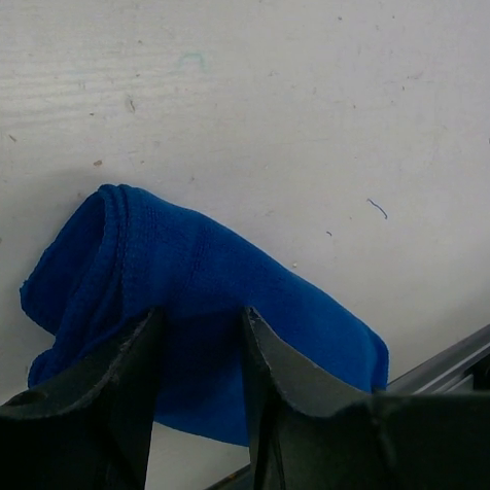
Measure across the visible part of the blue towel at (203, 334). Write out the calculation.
Real span: about 8.0 cm
Edges: (177, 427), (233, 233)
Apparent span = sqrt((233 - 177)^2 + (427 - 233)^2) = 202 px
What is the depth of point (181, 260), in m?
0.147
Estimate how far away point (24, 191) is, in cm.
15.8
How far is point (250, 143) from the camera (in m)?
0.206
